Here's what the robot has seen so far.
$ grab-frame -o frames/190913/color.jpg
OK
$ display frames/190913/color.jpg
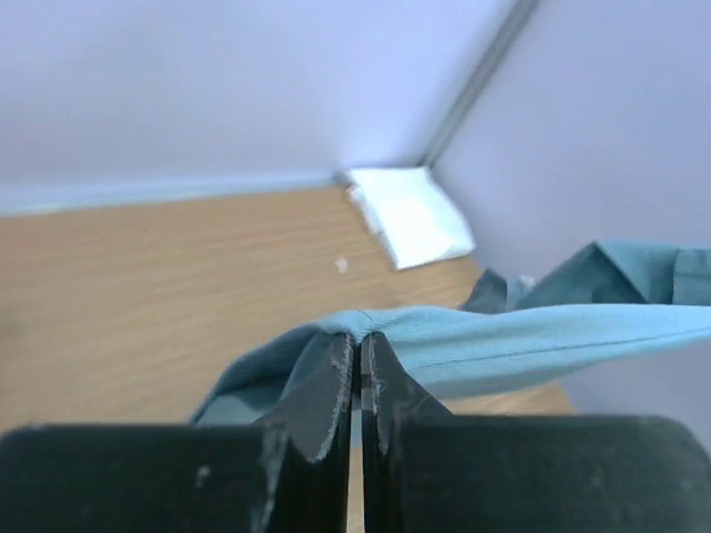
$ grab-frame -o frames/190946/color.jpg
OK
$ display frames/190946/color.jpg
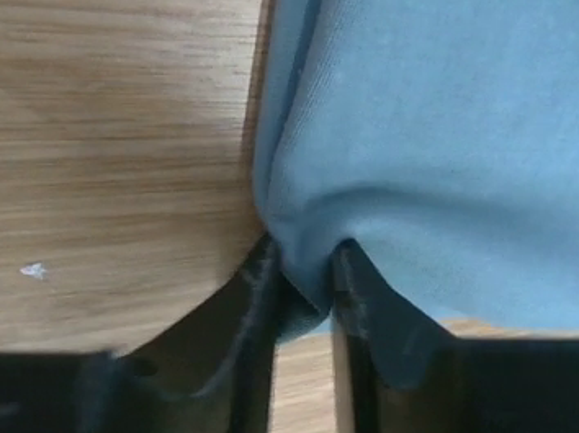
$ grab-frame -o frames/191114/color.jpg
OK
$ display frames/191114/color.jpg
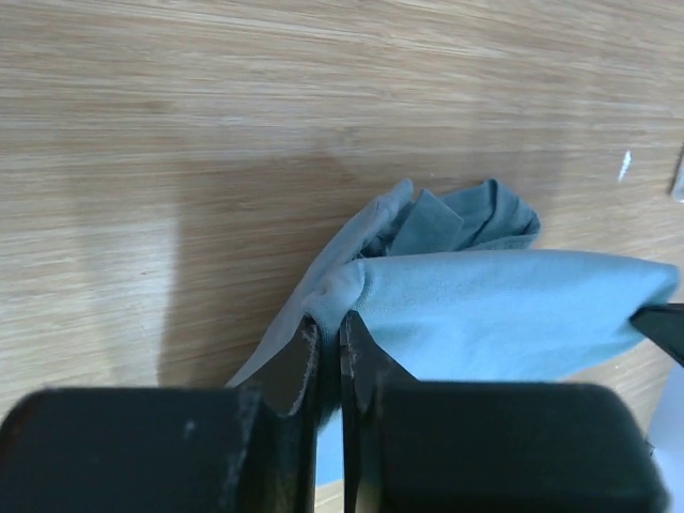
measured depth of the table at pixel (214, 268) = 23.5 cm
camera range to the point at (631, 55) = 35.0 cm
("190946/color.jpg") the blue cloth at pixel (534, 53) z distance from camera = 14.7 cm
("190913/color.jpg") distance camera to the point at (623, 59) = 81.4 cm
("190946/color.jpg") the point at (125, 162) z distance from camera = 12.9 cm
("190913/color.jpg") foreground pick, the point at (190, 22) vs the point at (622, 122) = the point at (190, 22)
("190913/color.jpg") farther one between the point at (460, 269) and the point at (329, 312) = the point at (460, 269)
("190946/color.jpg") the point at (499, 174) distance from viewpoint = 16.0 cm
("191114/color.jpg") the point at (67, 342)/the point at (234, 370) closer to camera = the point at (67, 342)
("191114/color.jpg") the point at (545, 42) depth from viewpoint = 29.9 cm
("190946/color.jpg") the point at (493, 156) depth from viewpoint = 15.7 cm
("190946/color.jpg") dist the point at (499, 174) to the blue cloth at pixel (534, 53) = 3.1 cm
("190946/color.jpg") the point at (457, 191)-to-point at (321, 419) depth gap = 3.3 cm
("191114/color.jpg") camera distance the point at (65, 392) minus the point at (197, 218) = -18.8 cm
